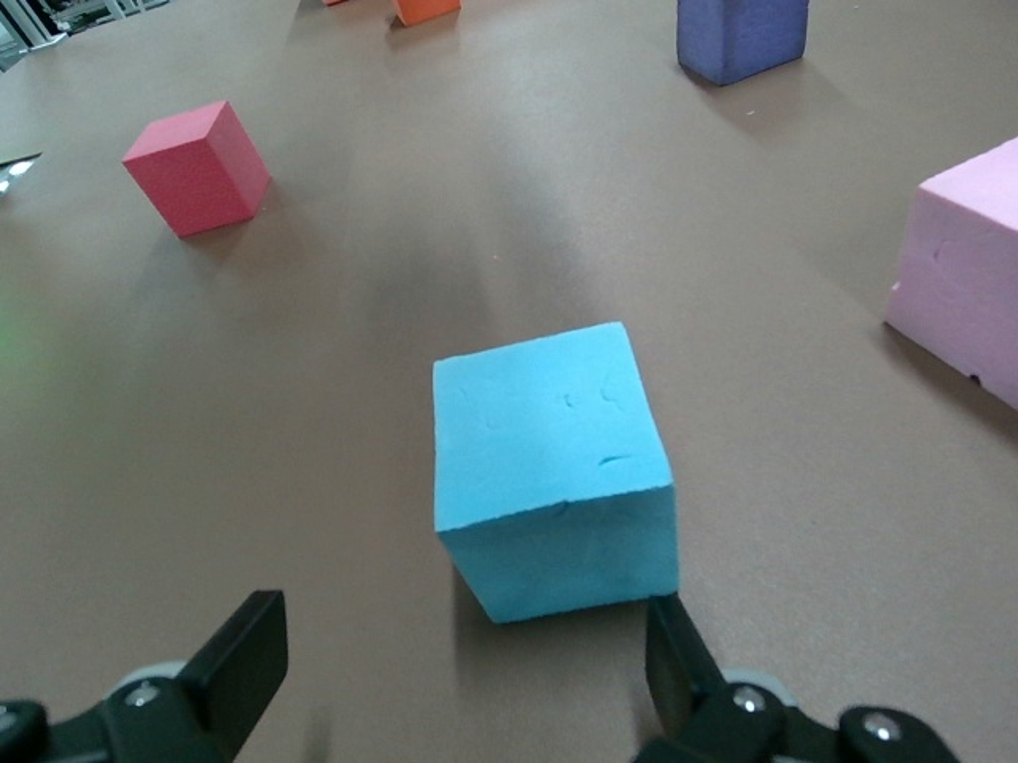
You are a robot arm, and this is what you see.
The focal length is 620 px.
Would sliding the pink cube located at (951,305) a little leftward in the image bring it nearer to the block located at (552,472)?
Answer: yes
If the image were mirrored left to right before planning, on which side, right or left, would the pink cube located at (951,305) appear?
Answer: left
